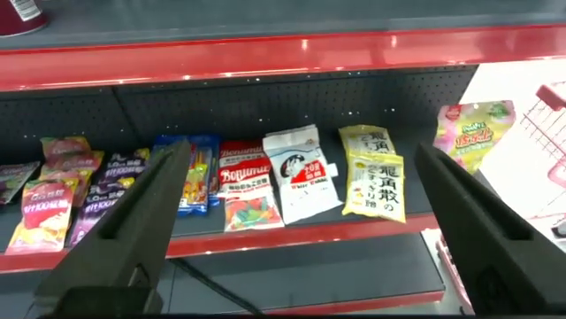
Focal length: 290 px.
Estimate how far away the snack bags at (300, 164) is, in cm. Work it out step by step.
Real size: about 21.8 cm
Edge pixels: (291, 129), (314, 215)
Size in the image = sqrt((314 - 291)^2 + (215 - 129)^2) = 89 px
Depth = focal length * real size / size in the image = 290 * 21.8 / 89 = 71.0 cm
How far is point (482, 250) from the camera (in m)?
0.082
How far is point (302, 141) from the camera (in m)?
0.719
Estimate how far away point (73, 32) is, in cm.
32.5
